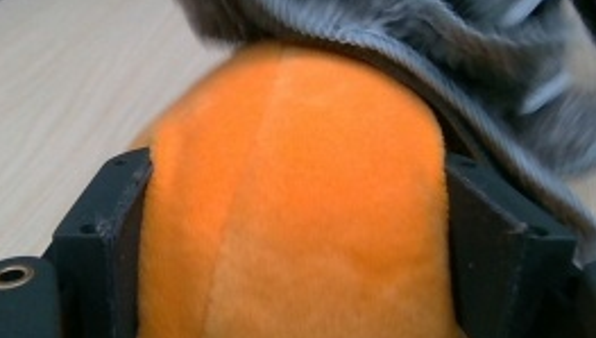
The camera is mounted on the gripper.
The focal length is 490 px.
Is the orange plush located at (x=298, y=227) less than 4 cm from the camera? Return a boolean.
false
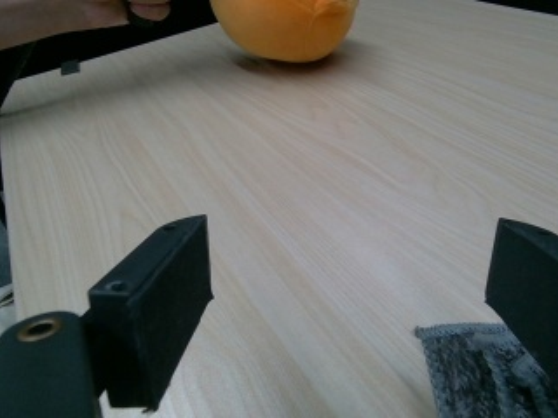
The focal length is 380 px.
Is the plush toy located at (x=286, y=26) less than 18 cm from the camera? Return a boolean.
false
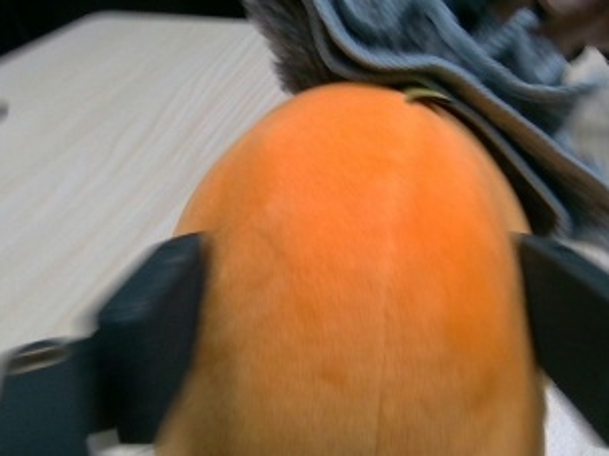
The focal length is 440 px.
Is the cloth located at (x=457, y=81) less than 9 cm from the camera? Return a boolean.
false
